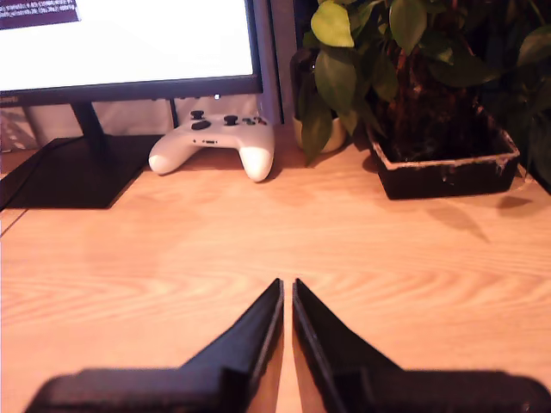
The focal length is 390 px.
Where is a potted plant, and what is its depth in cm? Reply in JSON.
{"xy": [422, 105], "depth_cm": 41.3}
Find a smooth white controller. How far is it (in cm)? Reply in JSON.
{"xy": [250, 135], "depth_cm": 45.2}
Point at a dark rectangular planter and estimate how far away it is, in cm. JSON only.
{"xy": [479, 175], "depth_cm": 36.6}
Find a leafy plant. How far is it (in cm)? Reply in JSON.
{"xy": [433, 45], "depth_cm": 34.3}
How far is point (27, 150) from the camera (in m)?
0.597
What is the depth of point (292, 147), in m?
0.510
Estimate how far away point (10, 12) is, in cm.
37.1
